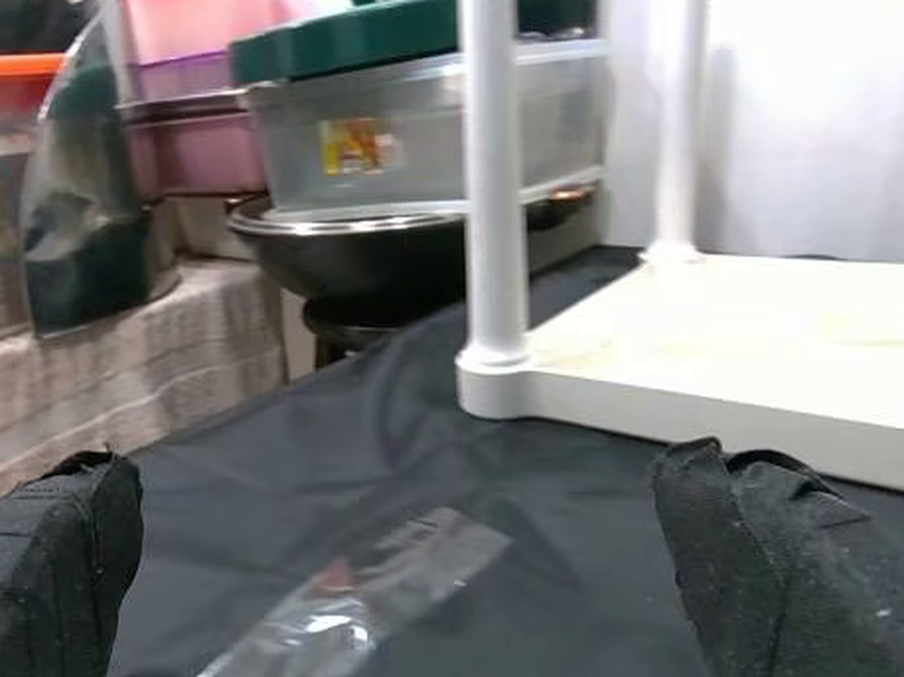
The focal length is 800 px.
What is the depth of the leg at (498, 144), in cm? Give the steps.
Physical span ≈ 3.2 cm
Endpoints: (464, 145), (519, 144)
Span in the image = √((519 - 464)² + (145 - 144)²) = 55 px
Depth = focal length · physical span / span in the image = 800 · 3.2 / 55 = 46.5 cm
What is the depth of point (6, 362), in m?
0.803
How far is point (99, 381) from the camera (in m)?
0.878
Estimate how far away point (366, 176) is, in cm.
82.6
